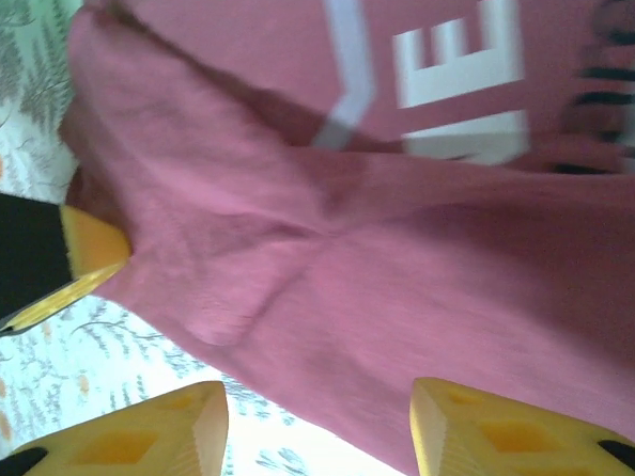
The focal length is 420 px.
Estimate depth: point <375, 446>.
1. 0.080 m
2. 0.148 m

2.

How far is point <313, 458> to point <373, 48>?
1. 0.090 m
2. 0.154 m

2.

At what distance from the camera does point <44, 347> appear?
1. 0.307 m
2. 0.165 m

1.

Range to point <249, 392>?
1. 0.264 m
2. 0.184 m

2.

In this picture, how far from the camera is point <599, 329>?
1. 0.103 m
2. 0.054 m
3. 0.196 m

1.

